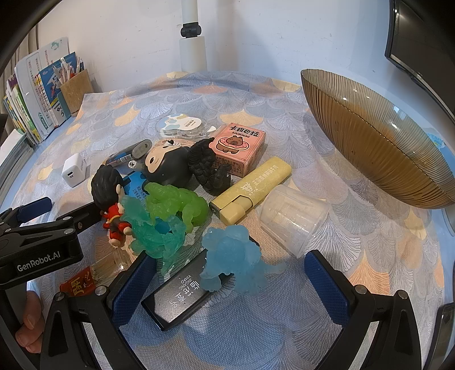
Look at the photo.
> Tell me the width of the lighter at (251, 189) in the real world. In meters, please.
I'd say 0.023 m.
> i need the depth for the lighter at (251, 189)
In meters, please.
It's 0.133 m away.
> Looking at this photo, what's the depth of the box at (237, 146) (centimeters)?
About 15.2 cm from the camera.
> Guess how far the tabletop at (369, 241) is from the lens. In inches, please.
The camera is 4.5 in from the tabletop at (369, 241).
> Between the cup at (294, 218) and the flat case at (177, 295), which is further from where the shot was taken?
The cup is farther.
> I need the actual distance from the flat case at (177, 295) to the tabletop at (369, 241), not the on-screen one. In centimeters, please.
Straight line: 15.5 cm.
